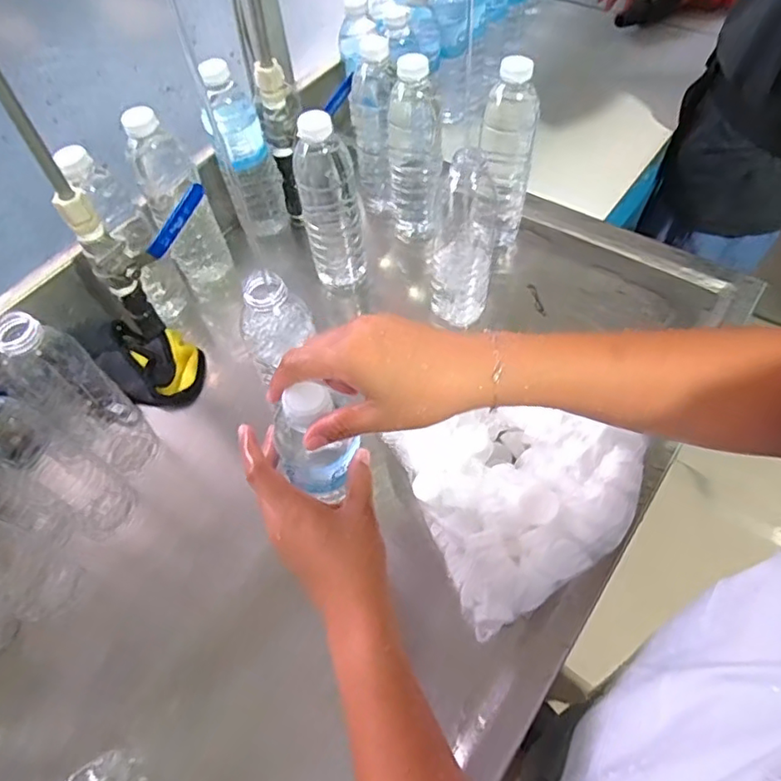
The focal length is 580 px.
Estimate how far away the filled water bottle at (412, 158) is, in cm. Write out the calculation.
Edge pixels: (410, 52), (418, 241)
Physical size: about 21.4 cm
Size in the image = sqrt((418 - 410)^2 + (241 - 52)^2) = 189 px
Distance = focal length * physical size / size in the image = 580 * 21.4 / 189 = 65.7 cm
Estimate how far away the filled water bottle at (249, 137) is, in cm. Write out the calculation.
Edge pixels: (202, 60), (283, 231)
Physical size: about 22.3 cm
Size in the image = sqrt((283 - 202)^2 + (231 - 60)^2) = 189 px
Distance = focal length * physical size / size in the image = 580 * 22.3 / 189 = 68.4 cm
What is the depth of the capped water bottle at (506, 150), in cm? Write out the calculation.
Edge pixels: (530, 58), (496, 269)
Physical size: about 23.7 cm
Size in the image = sqrt((530 - 496)^2 + (269 - 58)^2) = 214 px
Distance = focal length * physical size / size in the image = 580 * 23.7 / 214 = 64.2 cm
